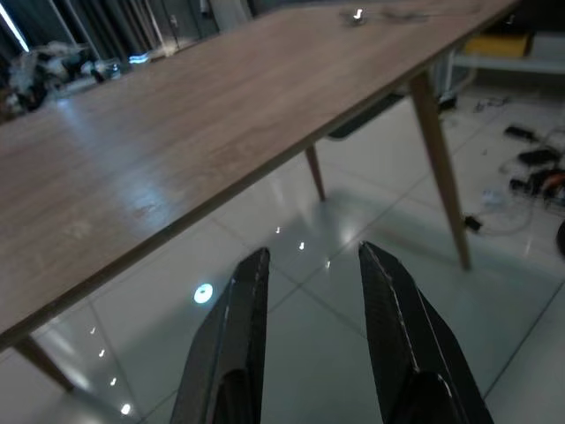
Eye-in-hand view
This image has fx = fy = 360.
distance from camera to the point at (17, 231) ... 329 mm.
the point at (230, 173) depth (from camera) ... 324 mm.
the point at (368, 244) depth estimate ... 124 mm.
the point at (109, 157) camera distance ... 418 mm.
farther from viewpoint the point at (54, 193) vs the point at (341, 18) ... The point at (341, 18).
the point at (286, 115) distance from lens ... 401 mm.
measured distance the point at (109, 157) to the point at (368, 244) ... 384 mm.
